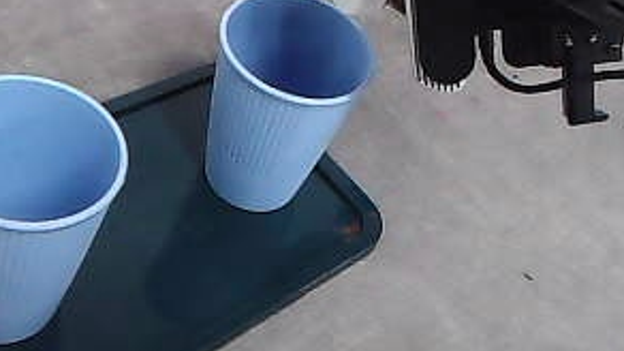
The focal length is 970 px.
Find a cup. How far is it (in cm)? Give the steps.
Location: (22, 155)
Edge pixels: (12, 76), (43, 324)
Apparent size = sqrt((43 - 12)**2 + (324 - 76)**2) = 250 px
Physical size ~ 11.8 cm
Distance = focal length * physical size / apparent size = 970 * 11.8 / 250 = 45.8 cm
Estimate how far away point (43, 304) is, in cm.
44.5
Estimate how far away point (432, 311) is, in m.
0.555
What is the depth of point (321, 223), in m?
0.571
